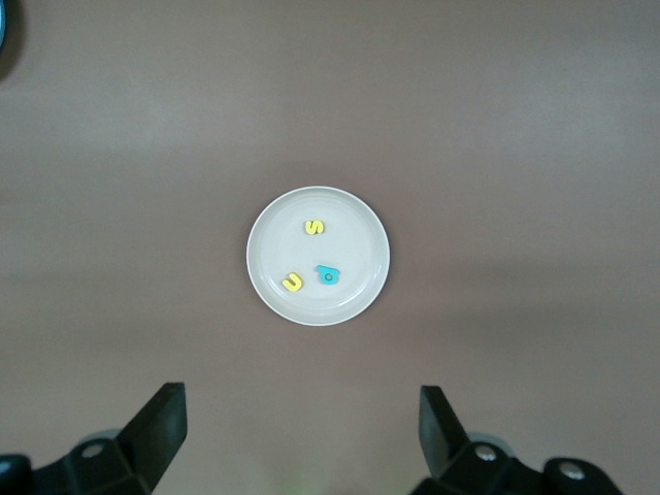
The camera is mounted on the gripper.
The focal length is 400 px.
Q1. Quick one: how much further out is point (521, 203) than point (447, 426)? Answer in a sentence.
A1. Point (521, 203) is farther by 17.3 inches.

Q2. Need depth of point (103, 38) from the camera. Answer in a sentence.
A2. The camera is 20.8 inches from point (103, 38).

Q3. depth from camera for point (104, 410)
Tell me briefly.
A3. About 24.7 inches from the camera.

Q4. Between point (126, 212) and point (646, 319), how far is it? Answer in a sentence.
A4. My estimate is 30.5 inches.

